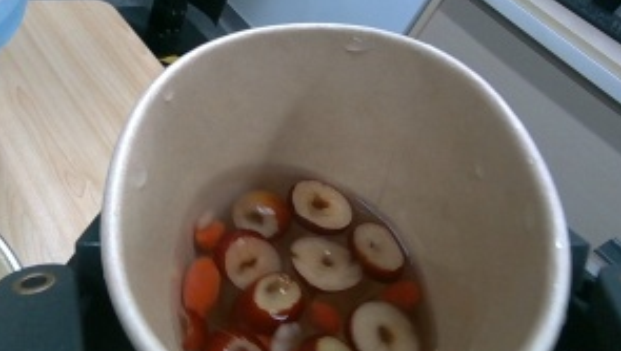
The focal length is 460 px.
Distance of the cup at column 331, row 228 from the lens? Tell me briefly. The estimated depth of the cup at column 331, row 228 from the camera is 0.122 meters.
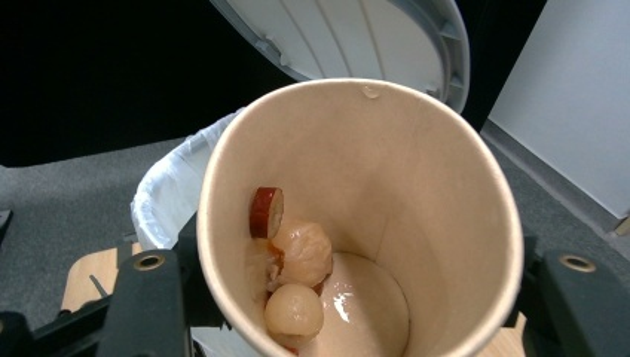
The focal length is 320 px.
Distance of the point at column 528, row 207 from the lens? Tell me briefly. The estimated depth of the point at column 528, row 207 from the camera is 1.336 meters.
